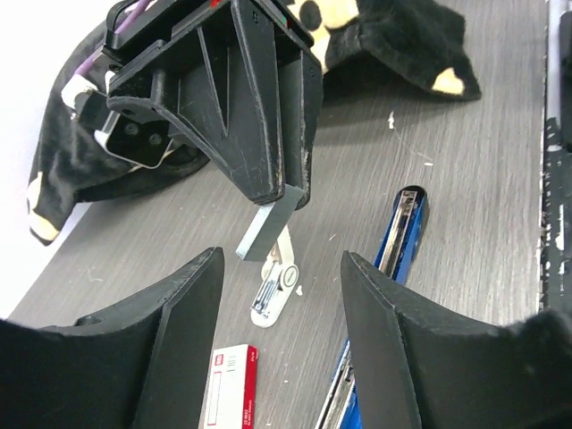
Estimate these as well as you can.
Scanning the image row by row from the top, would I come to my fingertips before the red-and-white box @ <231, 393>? yes
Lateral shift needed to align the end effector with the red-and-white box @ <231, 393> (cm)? left 4.4
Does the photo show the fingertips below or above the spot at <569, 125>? below
